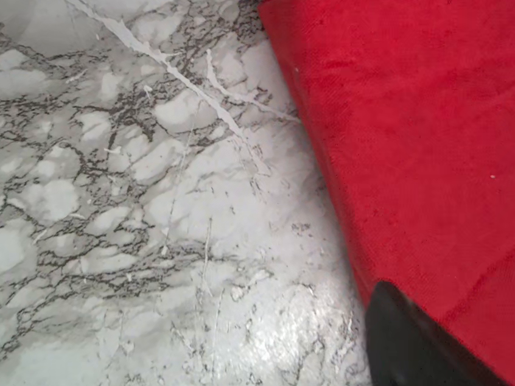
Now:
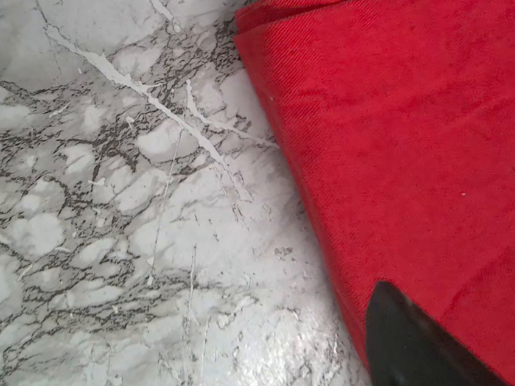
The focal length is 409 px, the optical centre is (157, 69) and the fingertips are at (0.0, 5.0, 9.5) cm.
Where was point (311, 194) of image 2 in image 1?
[334, 170]
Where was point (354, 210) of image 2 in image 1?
[378, 187]
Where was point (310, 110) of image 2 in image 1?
[338, 83]
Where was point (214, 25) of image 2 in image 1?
out of view
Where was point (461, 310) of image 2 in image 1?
[483, 295]
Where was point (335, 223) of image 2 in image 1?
[358, 199]
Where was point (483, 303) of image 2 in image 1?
[507, 288]
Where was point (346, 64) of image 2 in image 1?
[377, 35]
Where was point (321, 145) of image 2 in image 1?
[346, 120]
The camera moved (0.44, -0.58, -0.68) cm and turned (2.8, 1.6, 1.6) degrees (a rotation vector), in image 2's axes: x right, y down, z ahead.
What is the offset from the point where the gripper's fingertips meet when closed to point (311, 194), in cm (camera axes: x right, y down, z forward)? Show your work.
Same point in image 1: (334, 170)
Lens distortion: small, but non-square pixels can throw off triangulation
Depth ≈ 20.5 cm
Right of the camera ≈ 7.7 cm
Down from the camera ≈ 5.8 cm
Offset = (right, down, depth) - fingertips = (7.7, 5.8, 20.5) - (0.0, 5.0, 9.5) = (7.7, 0.8, 11.0) cm
If I closed now, would that point be between the fingertips? no
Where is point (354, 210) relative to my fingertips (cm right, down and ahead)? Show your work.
Same point in image 1: (378, 187)
Lens distortion: small
With the camera's turn undone = (378, 187) rotated by (-2.8, -1.6, -1.6) degrees = (370, 201)
Shift in x = 370 - 354 = 16 px
Pixels from centre = 370 - 157 = 213 px
Depth = (focal length × move right - pixels from centre × move ahead) / shift = (409 × 0.44 - 213 × (-0.68)) / 16 = (179.96 - (-144.84)) / 16 = 324.8 / 16 = 20.3 cm
Right of the camera ≈ 9.7 cm
Down from the camera ≈ 6.5 cm
Offset = (right, down, depth) - fingertips = (9.7, 6.5, 20.3) - (0.0, 5.0, 9.5) = (9.7, 1.5, 10.8) cm
If I closed now, would that point be between the fingertips? no
